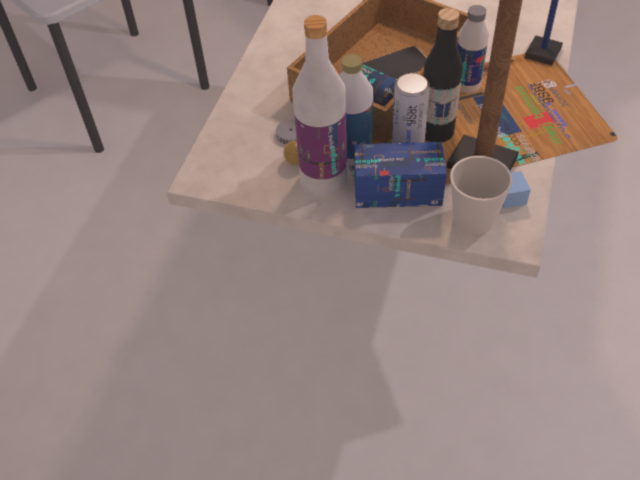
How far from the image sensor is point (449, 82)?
3.876 ft

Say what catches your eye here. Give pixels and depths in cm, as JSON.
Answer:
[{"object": "can", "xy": [410, 109], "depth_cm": 118.1}, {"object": "box", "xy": [399, 174], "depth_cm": 114.0}]

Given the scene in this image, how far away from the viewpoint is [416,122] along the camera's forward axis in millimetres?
1203

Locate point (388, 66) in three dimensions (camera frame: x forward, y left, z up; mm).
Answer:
(1393, -125, 315)

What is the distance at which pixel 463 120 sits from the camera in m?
1.312

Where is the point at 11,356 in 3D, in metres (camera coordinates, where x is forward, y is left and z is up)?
(1.764, 0.710, -0.268)

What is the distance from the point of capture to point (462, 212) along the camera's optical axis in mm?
1120

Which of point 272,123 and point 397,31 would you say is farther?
point 397,31

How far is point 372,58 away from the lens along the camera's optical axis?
1422 mm

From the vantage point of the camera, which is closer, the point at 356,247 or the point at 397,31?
the point at 397,31

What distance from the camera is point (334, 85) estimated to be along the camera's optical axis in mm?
1066

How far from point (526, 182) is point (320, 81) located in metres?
0.361

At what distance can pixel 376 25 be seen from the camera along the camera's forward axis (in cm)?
148.5

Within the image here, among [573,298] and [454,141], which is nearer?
[454,141]

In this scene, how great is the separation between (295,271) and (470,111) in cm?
71.0

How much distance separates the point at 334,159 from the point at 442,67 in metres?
0.216

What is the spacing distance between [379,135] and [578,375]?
2.541 ft

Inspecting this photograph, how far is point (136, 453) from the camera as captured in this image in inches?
63.13
